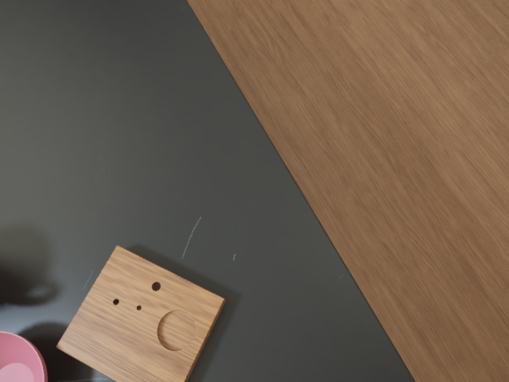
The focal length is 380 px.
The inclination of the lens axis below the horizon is 70 deg.
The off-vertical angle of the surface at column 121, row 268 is 90 deg.
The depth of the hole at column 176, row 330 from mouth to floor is 0.005 m.
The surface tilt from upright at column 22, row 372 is 90 deg.
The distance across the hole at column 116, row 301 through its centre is 0.006 m.
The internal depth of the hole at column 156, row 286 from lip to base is 0.010 m.
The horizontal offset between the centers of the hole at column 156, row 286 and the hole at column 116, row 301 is 0.039 m.
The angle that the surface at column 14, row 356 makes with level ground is 39 deg.
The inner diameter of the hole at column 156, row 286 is 0.009 m.
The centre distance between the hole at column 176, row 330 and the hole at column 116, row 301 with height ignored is 0.063 m.
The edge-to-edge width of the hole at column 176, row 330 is 0.035 m.
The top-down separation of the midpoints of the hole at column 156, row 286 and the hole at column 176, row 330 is 0.044 m.
